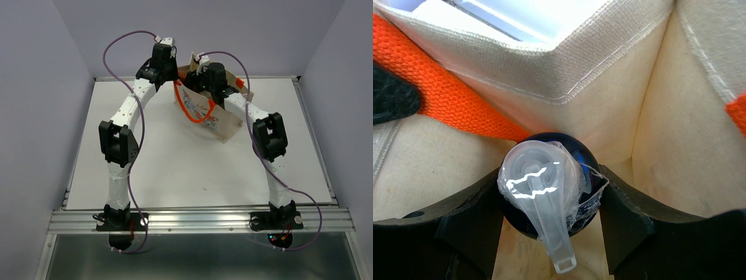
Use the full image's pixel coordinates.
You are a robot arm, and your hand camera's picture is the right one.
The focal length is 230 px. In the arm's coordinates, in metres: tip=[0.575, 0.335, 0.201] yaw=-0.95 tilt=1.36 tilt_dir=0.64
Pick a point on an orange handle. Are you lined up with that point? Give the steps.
Orange handle: pixel (449, 105)
Spot straight below the gripper: (552, 171)
Offset right in the image: about -0.043 m
Offset up in the image: about 0.015 m
Image right, in the arm's axes = (cos(yaw), sin(yaw)) = (cos(-0.95), sin(-0.95)) = (0.582, -0.813)
Image up, in the arm's axes = (-sin(yaw), cos(yaw)) = (0.813, 0.582)
Move = offset right * image right + offset up * image up = -0.043 * (0.582, -0.813) + 0.015 * (0.813, 0.582) = (-0.013, 0.044) m
Target = tip + move = (0.575, 0.335) + (-0.013, 0.044) = (0.562, 0.379) m
Distance to move = sqrt((-0.013)^2 + 0.044^2) = 0.046 m
Lined up (within 0.02 m)? 0.046 >= 0.02, so no
